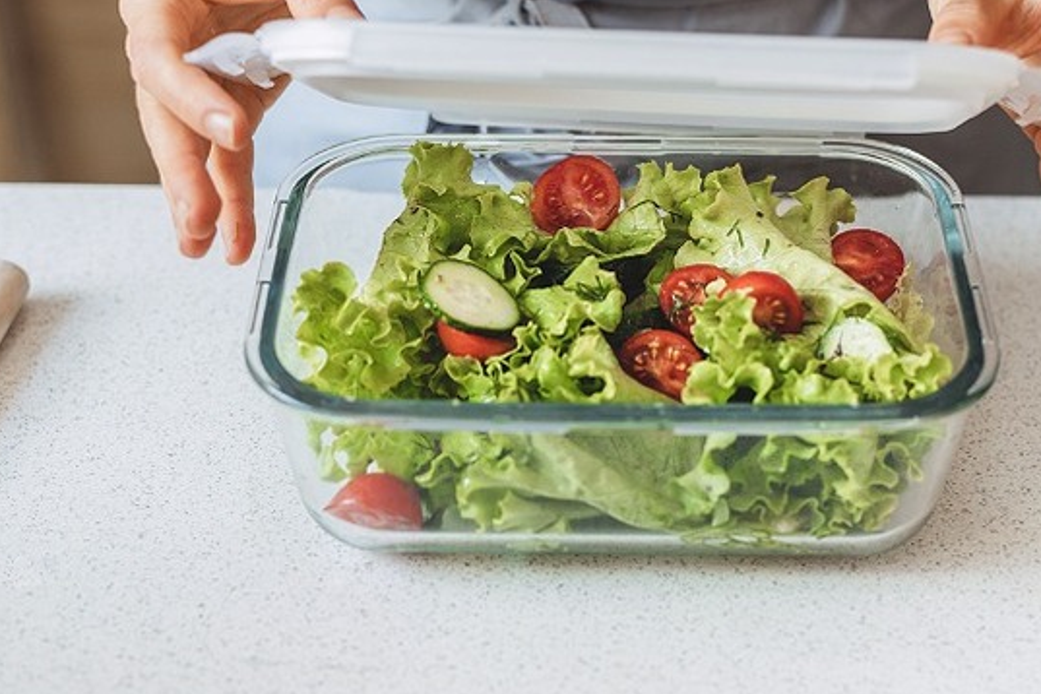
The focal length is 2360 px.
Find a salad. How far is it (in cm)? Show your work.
Location: (619, 342)
Edges: (299, 342), (950, 365)
Span in pixels = sqrt((950 - 299)^2 + (365 - 342)^2) = 651 px
Real span ≈ 19.8 cm
Distance from the camera = focal length * real span / span in pixels = 2360 * 19.8 / 651 = 71.8 cm
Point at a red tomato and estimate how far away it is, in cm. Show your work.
Location: (378, 503)
Edges: (330, 499), (423, 508)
Span in pixels = sqrt((423 - 330)^2 + (508 - 499)^2) = 93 px
Real span ≈ 2.8 cm
Distance from the camera = focal length * real span / span in pixels = 2360 * 2.8 / 93 = 71.1 cm
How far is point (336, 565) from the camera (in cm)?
72.9
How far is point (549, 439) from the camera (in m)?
0.672
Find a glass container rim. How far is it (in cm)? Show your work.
Location: (623, 417)
Edges: (256, 307), (983, 301)
Span in pixels = sqrt((983 - 256)^2 + (307 - 301)^2) = 727 px
Real span ≈ 21.1 cm
Distance from the camera = focal length * real span / span in pixels = 2360 * 21.1 / 727 = 68.5 cm
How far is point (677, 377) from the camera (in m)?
0.711
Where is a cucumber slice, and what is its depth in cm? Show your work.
Location: (470, 297)
Edges: (425, 272), (516, 324)
Span in pixels = sqrt((516 - 425)^2 + (324 - 272)^2) = 105 px
Real span ≈ 3.2 cm
Distance from the camera = focal length * real span / span in pixels = 2360 * 3.2 / 105 = 71.9 cm
